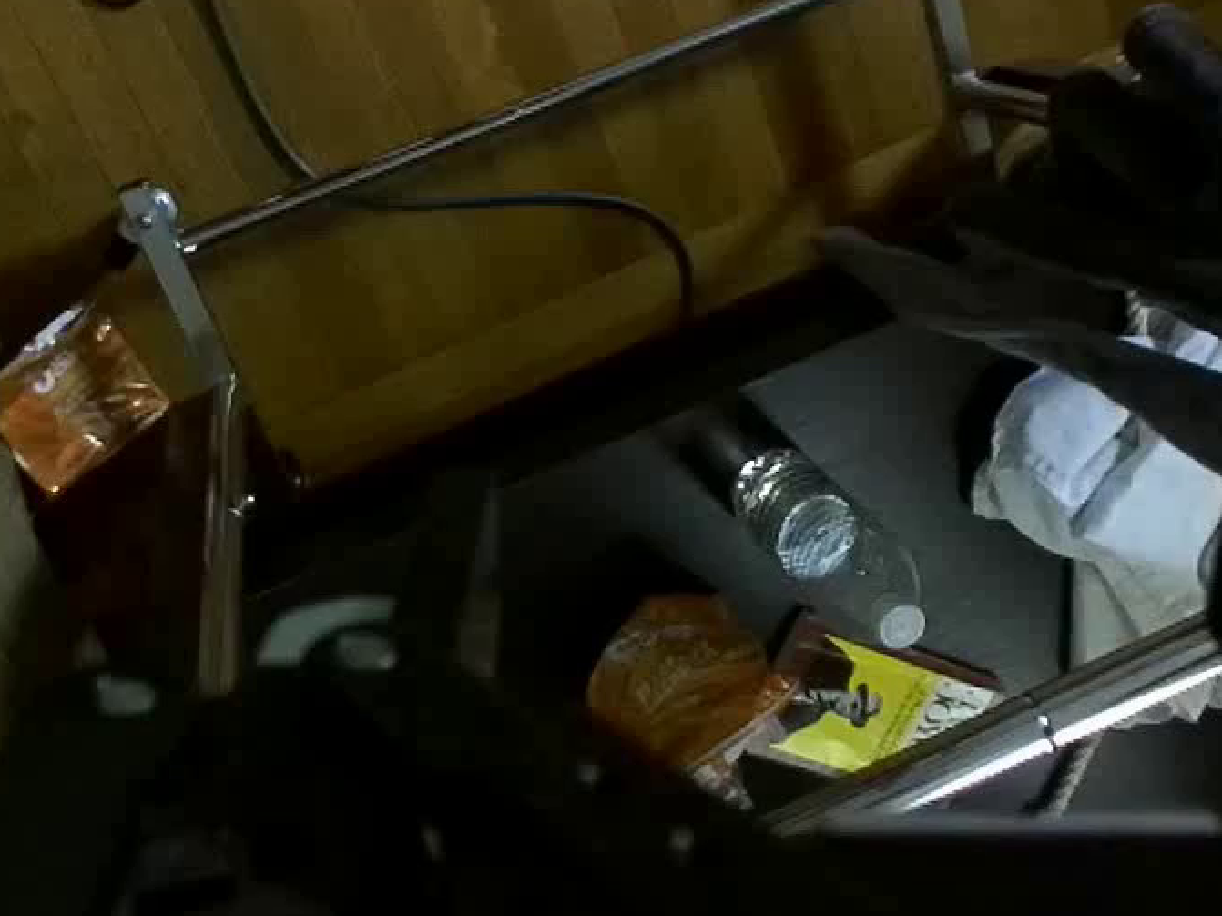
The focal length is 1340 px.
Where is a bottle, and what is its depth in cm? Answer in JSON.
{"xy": [838, 550], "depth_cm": 83.4}
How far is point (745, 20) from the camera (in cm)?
124.2
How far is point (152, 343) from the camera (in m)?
1.205
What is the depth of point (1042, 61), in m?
1.359
